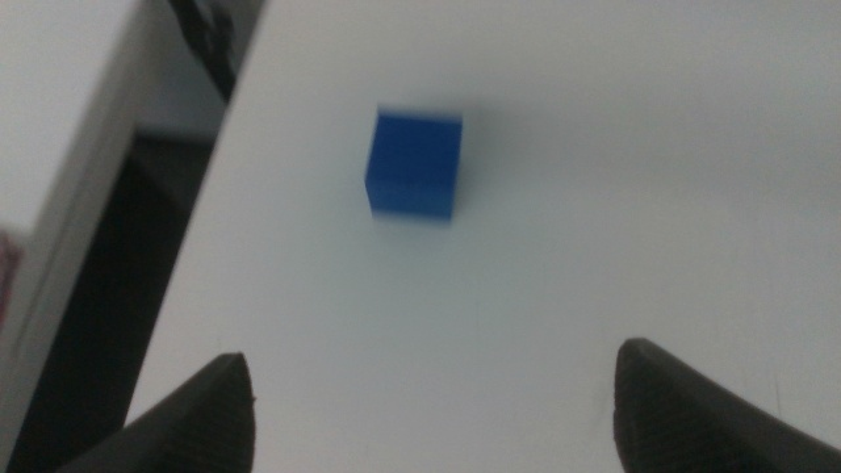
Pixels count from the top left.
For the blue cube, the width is 5 cm.
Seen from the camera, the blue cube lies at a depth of 32 cm.
